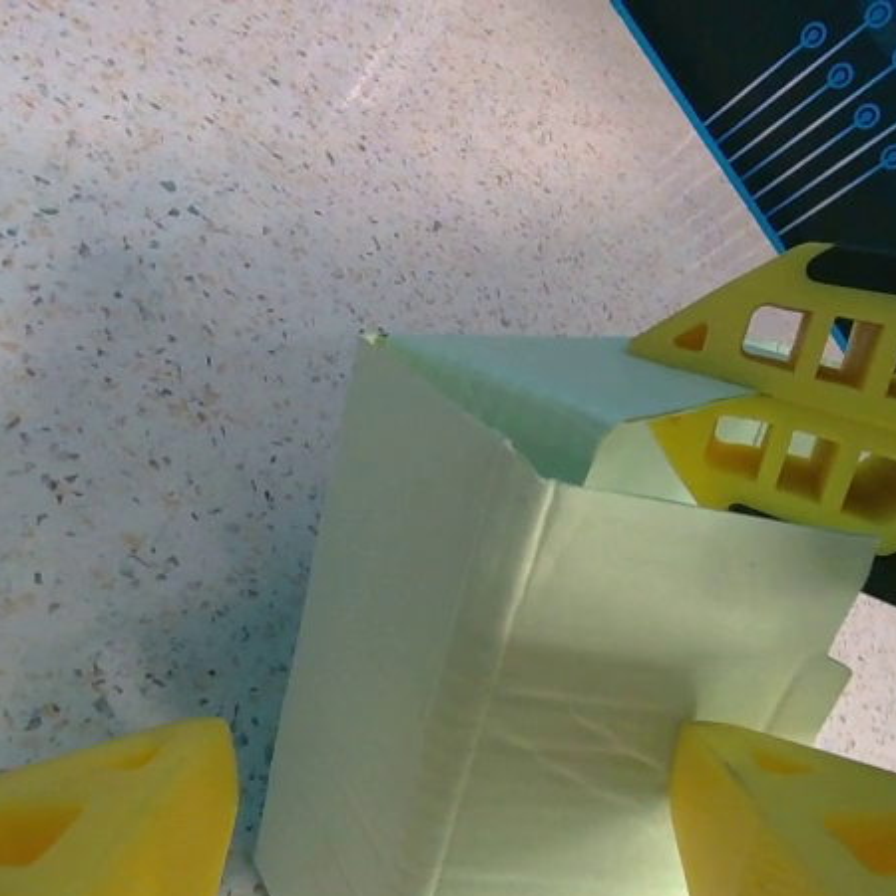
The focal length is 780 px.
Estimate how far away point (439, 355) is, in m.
0.106
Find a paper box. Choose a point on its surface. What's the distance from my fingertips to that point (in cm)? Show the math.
Where the fingertips would meet: at (452, 761), depth ≈ 9.3 cm
Paper box: at (524, 608), depth ≈ 8.7 cm
Ahead = object depth - fingertip depth = 8.7 - 9.3 = -0.6 cm
Right of the fingertips ≈ 0.8 cm
Down from the fingertips ≈ -2.0 cm
Distance = sqrt(ahead^2 + right^2 + down^2) = sqrt((-0.6)^2 + 0.8^2 + (-2.0)^2) = 2.2 cm
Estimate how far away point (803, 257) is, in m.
0.123
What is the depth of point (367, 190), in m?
0.272
